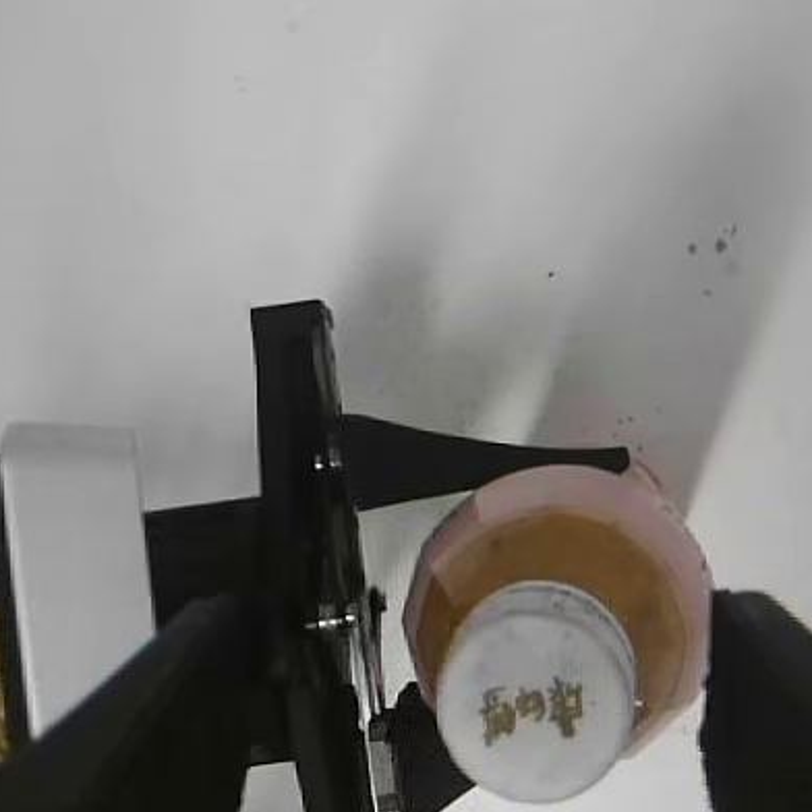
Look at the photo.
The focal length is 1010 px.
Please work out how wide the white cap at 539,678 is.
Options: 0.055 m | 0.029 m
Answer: 0.029 m
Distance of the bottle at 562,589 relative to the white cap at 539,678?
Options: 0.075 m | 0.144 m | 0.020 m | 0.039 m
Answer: 0.020 m
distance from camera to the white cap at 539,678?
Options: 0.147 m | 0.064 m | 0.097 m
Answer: 0.147 m
